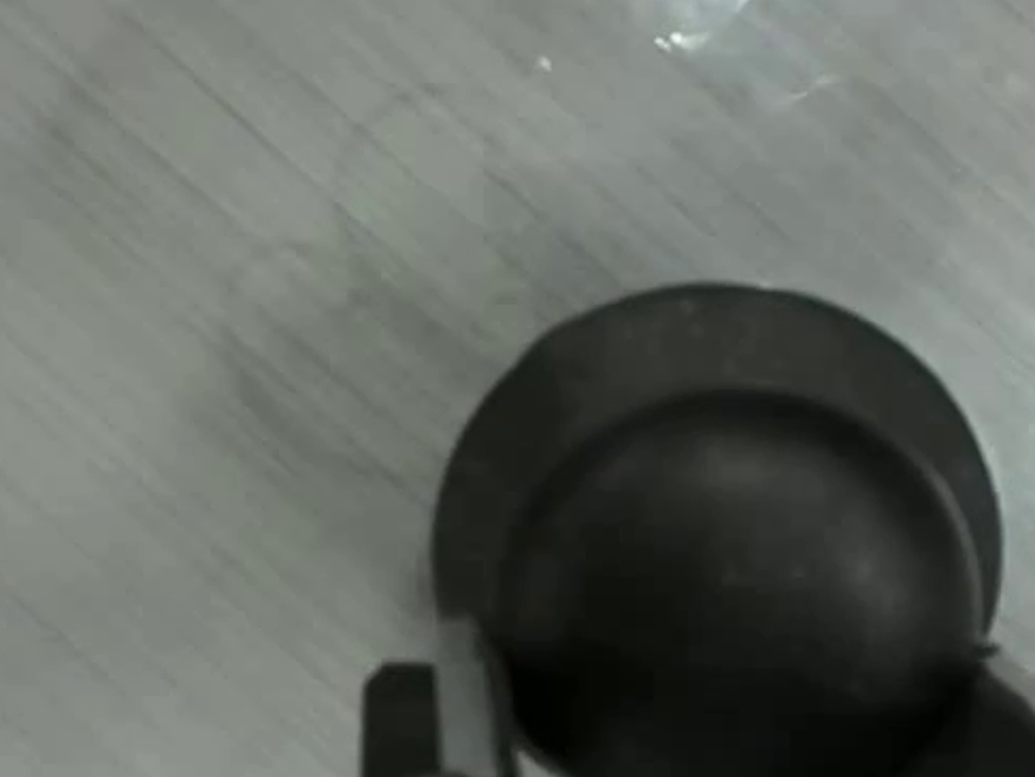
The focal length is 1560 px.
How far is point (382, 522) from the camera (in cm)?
22.0
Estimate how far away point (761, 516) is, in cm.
15.6
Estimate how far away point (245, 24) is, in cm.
20.6
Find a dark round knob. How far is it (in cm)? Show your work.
Pixel: (714, 514)
Edge pixels: (499, 386), (940, 716)
Size in pixels = √((940 - 499)² + (716 - 386)²) = 551 px
True size ≈ 5.8 cm
Distance = focal length × true size / size in pixels = 1560 × 5.8 / 551 = 16.4 cm
